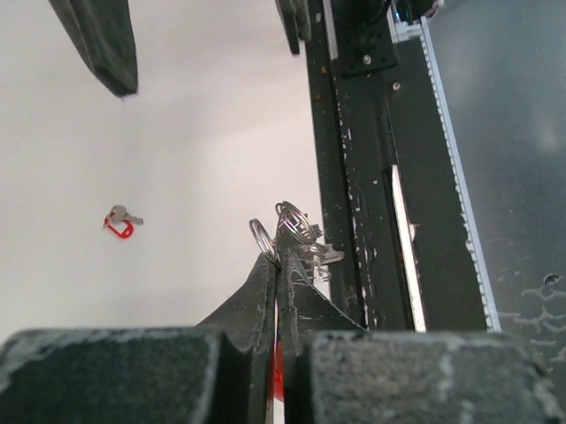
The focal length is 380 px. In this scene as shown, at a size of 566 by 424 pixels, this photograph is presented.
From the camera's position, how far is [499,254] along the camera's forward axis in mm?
389

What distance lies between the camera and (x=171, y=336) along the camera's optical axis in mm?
34

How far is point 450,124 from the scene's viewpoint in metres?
0.445

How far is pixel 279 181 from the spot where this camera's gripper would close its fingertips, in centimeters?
33.4

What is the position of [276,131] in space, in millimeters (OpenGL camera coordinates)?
(-9, 107, -502)

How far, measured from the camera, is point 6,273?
0.525 meters

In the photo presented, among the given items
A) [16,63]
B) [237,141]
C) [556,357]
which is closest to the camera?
[556,357]

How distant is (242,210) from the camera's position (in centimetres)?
47.6

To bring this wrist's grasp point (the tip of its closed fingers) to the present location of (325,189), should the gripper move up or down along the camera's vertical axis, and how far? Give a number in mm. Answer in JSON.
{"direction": "up", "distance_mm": 46}

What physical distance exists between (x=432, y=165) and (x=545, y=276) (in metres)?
0.159

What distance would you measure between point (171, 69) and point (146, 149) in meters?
0.136

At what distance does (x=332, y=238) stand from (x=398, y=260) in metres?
0.078

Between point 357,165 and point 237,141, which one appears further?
point 237,141

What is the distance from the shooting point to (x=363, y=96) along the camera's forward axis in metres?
0.482

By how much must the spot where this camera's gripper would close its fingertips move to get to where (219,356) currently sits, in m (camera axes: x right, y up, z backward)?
(-0.005, 0.005, 0.113)

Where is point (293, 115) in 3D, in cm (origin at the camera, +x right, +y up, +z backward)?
(1.4, 12.8, -50.4)

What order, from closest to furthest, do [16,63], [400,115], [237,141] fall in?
[400,115] → [237,141] → [16,63]

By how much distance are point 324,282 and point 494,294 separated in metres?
0.174

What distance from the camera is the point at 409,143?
0.448 metres

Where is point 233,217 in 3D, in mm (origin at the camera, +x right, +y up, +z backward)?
(-61, -7, -476)

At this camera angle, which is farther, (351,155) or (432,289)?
(351,155)

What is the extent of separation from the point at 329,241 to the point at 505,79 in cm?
28.5

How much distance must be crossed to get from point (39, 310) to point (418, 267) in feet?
1.569

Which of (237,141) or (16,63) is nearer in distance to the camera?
(237,141)

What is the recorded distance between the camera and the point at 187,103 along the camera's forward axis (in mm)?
548

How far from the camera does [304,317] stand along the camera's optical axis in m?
0.084

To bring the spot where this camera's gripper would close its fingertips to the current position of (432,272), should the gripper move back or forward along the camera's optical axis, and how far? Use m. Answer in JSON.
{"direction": "forward", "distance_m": 0.249}
